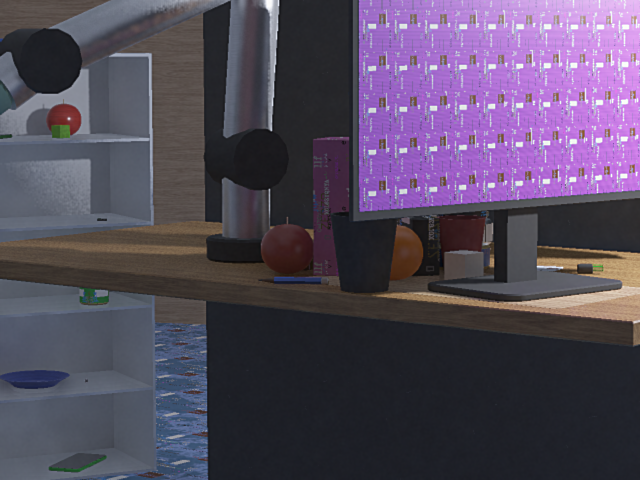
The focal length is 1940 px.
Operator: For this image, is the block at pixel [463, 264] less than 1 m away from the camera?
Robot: No
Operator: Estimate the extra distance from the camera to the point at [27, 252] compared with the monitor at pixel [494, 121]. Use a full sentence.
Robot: The depth of the point at [27, 252] exceeds that of the monitor at pixel [494, 121] by 0.54 m.
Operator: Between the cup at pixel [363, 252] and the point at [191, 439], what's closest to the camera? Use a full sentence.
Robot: Between the cup at pixel [363, 252] and the point at [191, 439], the one more in the foreground is the cup at pixel [363, 252].
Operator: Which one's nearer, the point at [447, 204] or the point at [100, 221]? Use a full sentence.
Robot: Of the point at [447, 204] and the point at [100, 221], the camera is closer to the point at [447, 204].
